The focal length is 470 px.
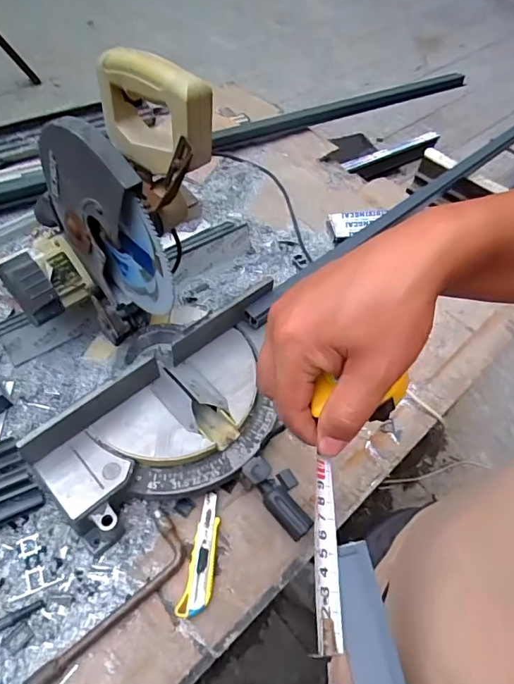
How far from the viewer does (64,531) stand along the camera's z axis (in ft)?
2.282

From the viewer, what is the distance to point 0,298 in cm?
91.7

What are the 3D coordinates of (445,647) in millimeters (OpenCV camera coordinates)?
(113, 183, 283)

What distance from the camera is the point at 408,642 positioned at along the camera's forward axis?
322mm

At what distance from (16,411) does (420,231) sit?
0.731 m

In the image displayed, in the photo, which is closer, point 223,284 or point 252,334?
point 252,334

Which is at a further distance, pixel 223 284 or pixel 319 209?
pixel 319 209

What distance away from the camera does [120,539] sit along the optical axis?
695mm

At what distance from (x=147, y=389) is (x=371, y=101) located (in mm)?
1146

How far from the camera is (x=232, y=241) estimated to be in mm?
1012

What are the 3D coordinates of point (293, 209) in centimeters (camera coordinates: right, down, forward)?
(8.7, -31.5, 112.4)

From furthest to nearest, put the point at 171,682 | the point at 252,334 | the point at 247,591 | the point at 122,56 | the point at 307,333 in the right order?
1. the point at 252,334
2. the point at 247,591
3. the point at 171,682
4. the point at 122,56
5. the point at 307,333

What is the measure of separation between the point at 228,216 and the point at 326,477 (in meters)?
0.889

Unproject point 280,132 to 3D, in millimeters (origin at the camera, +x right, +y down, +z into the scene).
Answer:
(63, -569, 1286)

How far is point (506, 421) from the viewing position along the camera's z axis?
1662mm

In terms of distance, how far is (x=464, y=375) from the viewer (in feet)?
3.036

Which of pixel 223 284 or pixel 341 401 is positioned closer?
pixel 341 401

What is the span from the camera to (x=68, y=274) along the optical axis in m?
0.719

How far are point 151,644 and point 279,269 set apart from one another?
2.318 ft

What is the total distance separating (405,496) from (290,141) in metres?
1.110

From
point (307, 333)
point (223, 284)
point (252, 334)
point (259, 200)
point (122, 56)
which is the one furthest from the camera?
point (259, 200)

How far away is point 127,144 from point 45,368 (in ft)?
1.423

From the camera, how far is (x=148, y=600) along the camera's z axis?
65.2 centimetres
